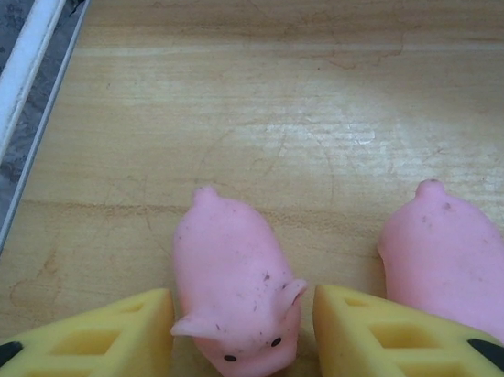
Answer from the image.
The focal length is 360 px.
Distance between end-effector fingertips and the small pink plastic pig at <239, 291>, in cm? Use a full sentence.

The Euclidean distance from the gripper fingertips to the small pink plastic pig at <239, 291> is 1.4 cm.

